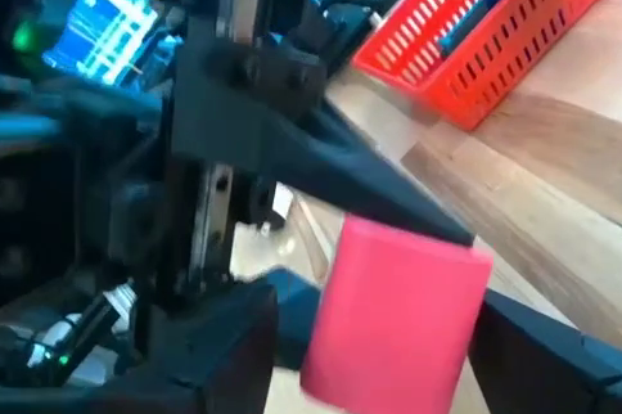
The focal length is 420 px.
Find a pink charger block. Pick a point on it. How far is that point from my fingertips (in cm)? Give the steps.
Where the fingertips would meet: pixel (379, 299), depth ≈ 10.9 cm
Pink charger block: pixel (404, 291), depth ≈ 8.3 cm
Forward = object depth - fingertip depth = 8.3 - 10.9 = -2.6 cm
Right of the fingertips ≈ 0.2 cm
Down from the fingertips ≈ -0.6 cm
Total distance = √(forward² + right² + down²) = √((-2.6)² + 0.2² + (-0.6)²) = 2.7 cm
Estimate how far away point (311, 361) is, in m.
0.090
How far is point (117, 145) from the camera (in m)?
0.121
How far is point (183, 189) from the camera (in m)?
0.130
